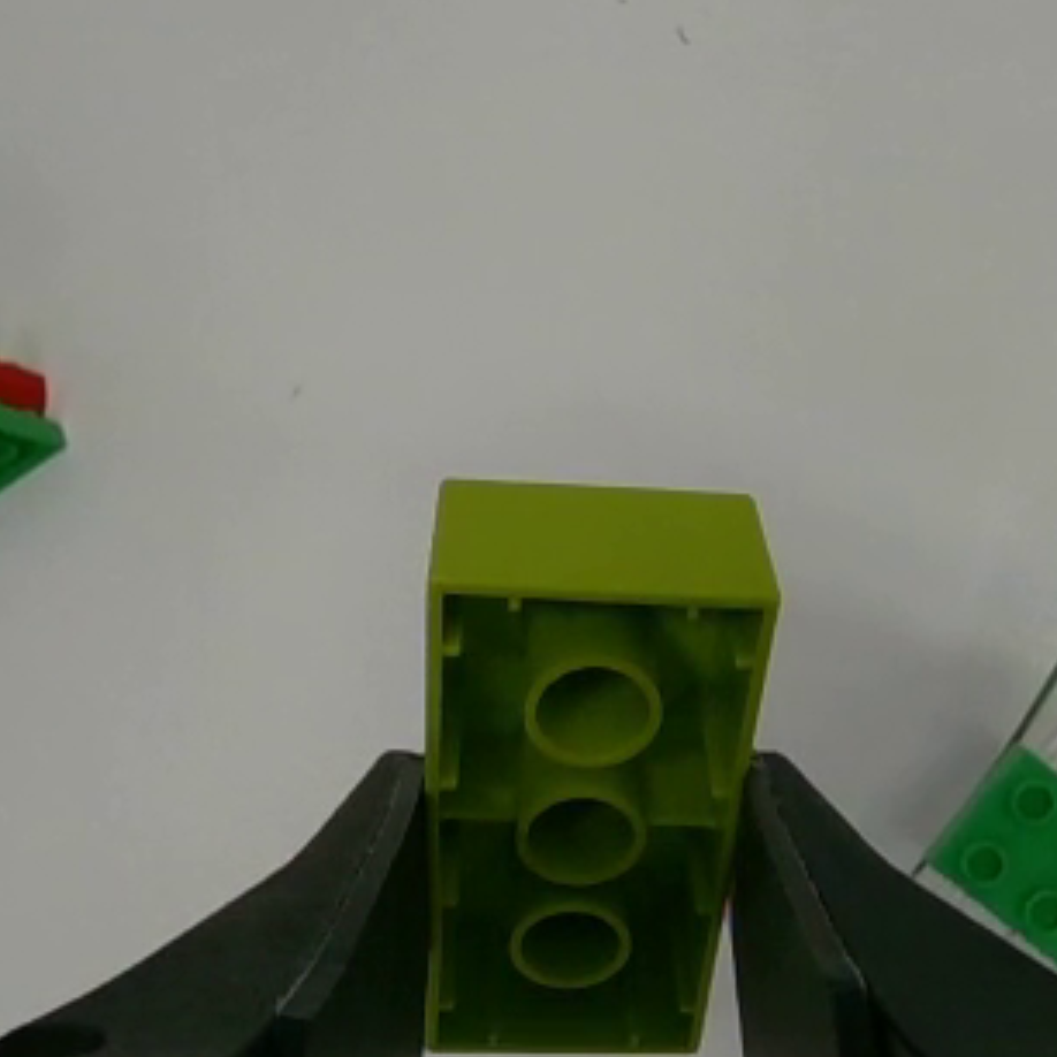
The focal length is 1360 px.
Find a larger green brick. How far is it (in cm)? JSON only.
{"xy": [602, 620], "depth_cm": 12.9}
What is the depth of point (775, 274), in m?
0.365
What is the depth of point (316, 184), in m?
0.425
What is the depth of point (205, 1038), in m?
0.074
